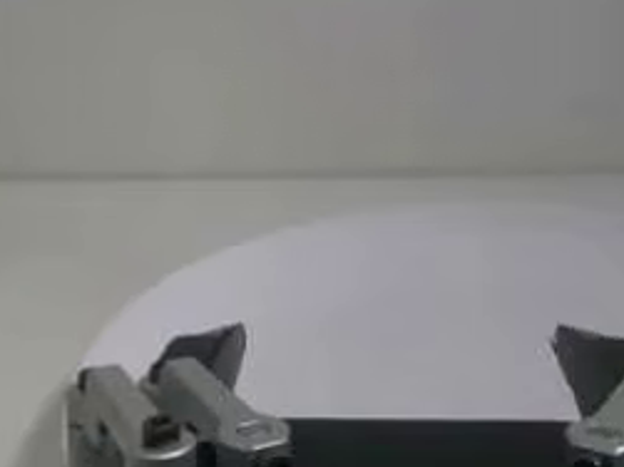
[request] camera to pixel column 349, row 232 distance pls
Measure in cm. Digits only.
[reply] 42.9
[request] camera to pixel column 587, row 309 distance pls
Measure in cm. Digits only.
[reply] 38.8
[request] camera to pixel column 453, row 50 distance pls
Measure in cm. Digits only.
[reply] 58.5
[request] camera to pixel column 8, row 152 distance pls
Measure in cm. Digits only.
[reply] 64.5
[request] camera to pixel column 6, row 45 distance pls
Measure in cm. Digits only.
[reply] 61.4
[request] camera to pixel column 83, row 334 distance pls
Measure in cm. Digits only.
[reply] 40.0
